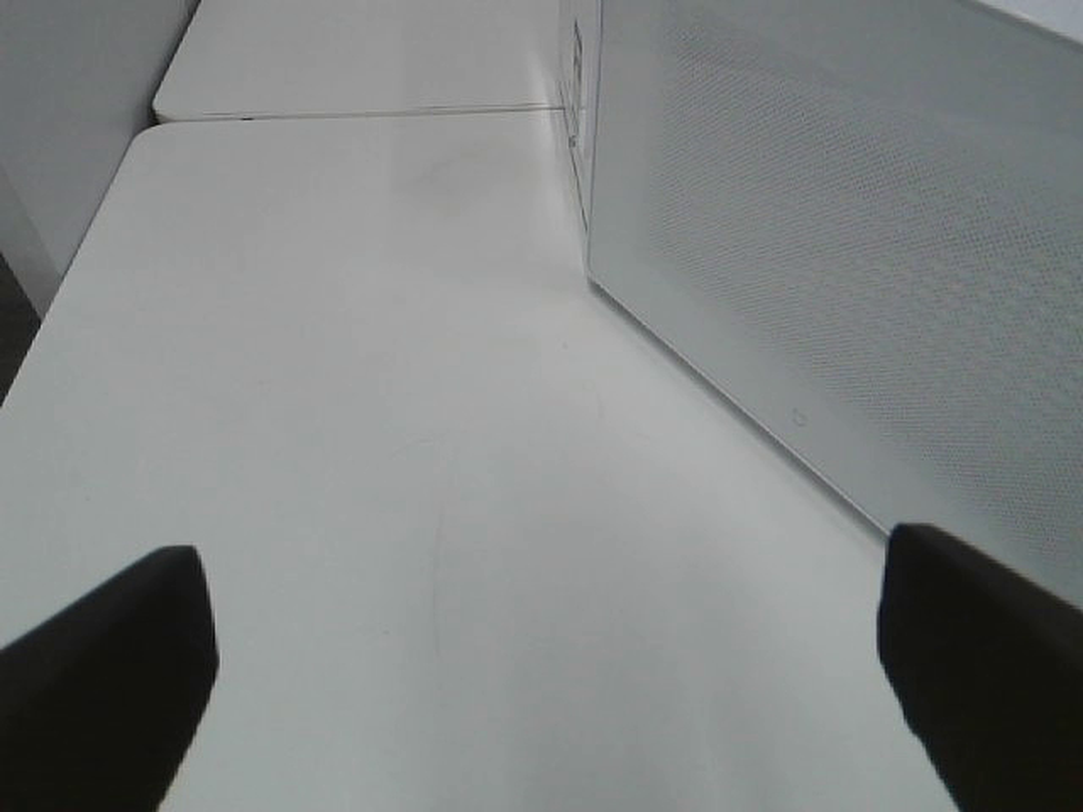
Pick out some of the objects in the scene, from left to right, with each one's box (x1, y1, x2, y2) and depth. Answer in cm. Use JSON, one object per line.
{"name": "gray desk divider panel", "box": [0, 0, 198, 315], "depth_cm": 60.9}
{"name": "gray desk divider panel", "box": [589, 0, 1083, 606], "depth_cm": 34.9}

